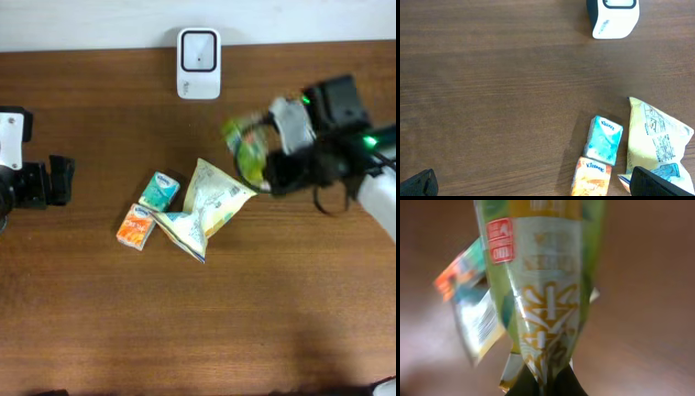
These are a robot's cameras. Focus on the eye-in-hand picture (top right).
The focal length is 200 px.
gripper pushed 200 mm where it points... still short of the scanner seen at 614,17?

Yes.

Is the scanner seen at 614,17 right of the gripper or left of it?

Right.

